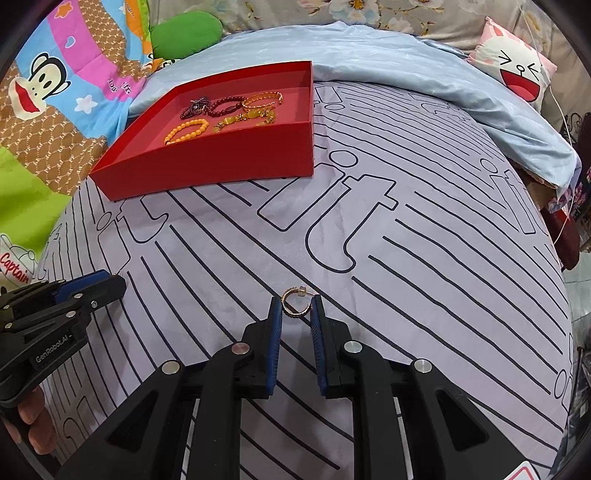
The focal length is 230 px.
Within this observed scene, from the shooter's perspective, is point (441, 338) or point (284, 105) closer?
point (441, 338)

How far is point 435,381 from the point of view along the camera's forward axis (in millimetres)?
56

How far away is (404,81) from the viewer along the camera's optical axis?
0.904 ft

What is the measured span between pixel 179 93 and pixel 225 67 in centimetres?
12.4

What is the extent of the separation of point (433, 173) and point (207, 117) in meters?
0.30

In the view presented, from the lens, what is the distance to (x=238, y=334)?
0.12 m

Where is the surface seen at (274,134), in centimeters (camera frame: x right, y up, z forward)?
(-1.5, 7.9, 14.4)

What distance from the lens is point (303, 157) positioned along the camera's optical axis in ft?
0.53

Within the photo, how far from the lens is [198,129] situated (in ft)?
0.85

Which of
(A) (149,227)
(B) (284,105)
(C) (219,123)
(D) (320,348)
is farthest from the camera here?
(B) (284,105)

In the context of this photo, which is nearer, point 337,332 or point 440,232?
point 337,332

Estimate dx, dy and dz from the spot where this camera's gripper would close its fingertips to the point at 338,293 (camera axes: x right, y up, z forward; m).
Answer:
(0.023, 0.010, 0.002)

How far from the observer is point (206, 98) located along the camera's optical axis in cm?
30.5

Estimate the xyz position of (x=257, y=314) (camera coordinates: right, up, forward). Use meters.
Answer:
(-0.023, -0.039, 0.130)

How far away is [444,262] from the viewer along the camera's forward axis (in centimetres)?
13.1

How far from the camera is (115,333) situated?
0.13 metres

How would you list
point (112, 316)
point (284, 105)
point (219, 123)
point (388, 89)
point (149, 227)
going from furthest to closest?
1. point (388, 89)
2. point (284, 105)
3. point (219, 123)
4. point (149, 227)
5. point (112, 316)

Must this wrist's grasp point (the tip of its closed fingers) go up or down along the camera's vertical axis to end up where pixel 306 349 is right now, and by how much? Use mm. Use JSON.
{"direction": "down", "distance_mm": 19}

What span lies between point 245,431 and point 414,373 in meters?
0.09

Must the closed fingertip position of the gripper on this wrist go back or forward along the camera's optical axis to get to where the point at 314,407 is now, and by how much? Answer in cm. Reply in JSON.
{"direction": "back", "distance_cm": 3.0}

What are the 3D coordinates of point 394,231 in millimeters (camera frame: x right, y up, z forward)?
(68, 12, 148)

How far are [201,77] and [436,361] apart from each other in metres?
0.52

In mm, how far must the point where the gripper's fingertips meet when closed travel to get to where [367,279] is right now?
45

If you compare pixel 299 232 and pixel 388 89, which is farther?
pixel 388 89

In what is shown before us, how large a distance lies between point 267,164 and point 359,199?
0.07 meters

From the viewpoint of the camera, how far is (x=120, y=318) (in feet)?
0.43

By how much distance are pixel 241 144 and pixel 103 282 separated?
0.476 feet
